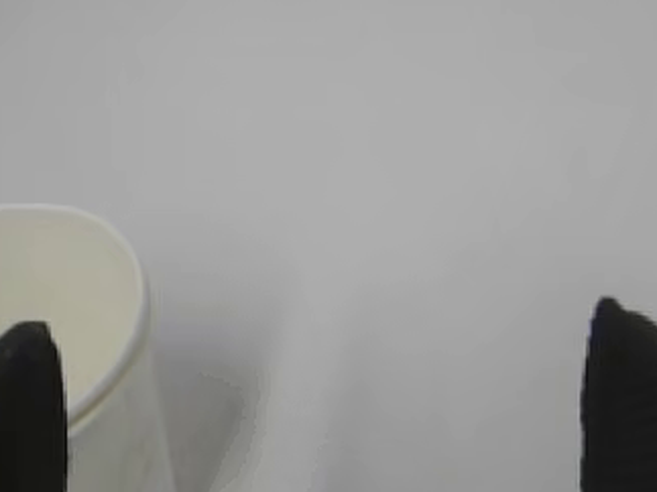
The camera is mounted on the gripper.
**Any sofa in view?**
no

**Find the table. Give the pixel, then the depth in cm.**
(x=489, y=123), 39 cm

